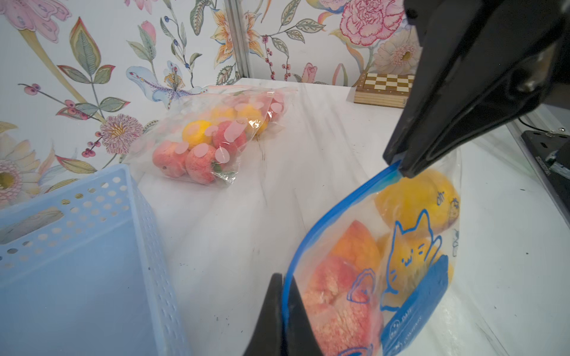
Along the viewing direction, how far away is point (515, 149)? Measure in mm.
Answer: 358 millimetres
I'm wondering how far point (100, 180) is from point (515, 149). Measure in mm.
Answer: 673 millimetres
Let me know the depth of point (204, 59). Measure in mm.
Answer: 615 millimetres
Can you estimate how far point (305, 64) is from point (237, 67)? Measure in mm.
Answer: 261 millimetres
What depth would a depth sensor at the camera report for point (489, 106)? Measure in mm.
Answer: 87 millimetres
Now determine: point (237, 67) or point (100, 180), which is farther from the camera?
Answer: Point (237, 67)
